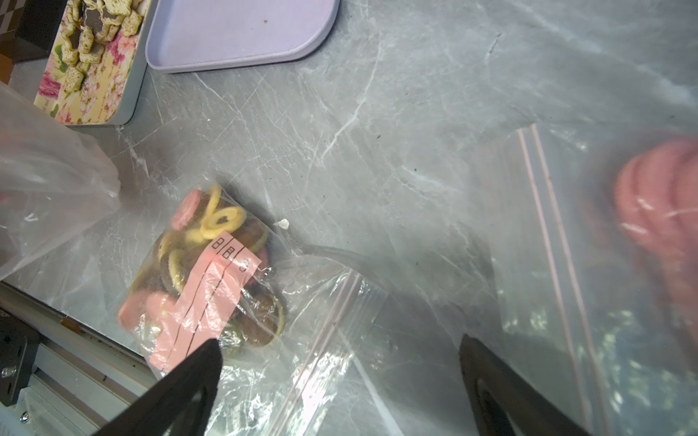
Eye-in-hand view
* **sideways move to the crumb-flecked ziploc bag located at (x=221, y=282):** 3 inches to the left
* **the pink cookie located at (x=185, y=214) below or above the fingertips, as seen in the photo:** above
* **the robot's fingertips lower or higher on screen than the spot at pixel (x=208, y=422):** higher
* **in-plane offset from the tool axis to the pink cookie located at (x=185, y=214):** 4 inches to the left, 0 inches up
